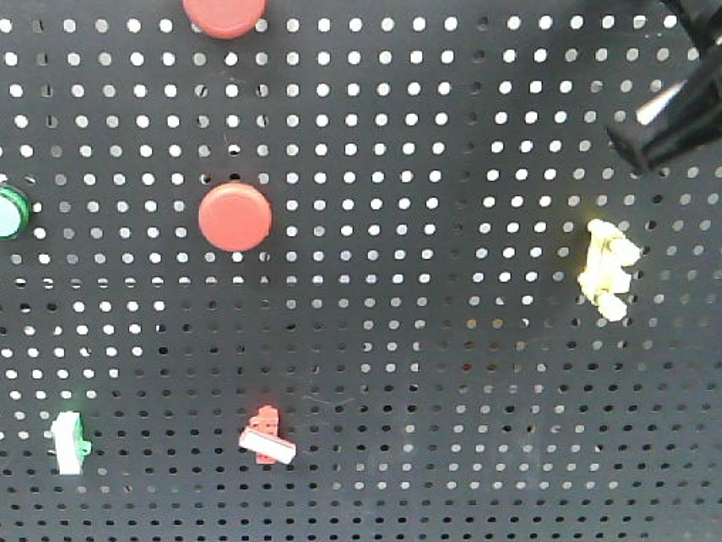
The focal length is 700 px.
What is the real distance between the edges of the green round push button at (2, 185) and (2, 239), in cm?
2.9
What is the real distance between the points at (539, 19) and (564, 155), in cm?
7.5
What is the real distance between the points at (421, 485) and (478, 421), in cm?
6.3
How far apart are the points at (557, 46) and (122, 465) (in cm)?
36.4
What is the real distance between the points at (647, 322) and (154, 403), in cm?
31.2
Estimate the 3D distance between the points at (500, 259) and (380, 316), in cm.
7.8
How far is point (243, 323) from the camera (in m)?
0.425
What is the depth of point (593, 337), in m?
0.436
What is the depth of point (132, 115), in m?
0.367
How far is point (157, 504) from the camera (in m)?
0.489
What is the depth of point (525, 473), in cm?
48.0
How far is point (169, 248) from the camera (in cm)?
40.2
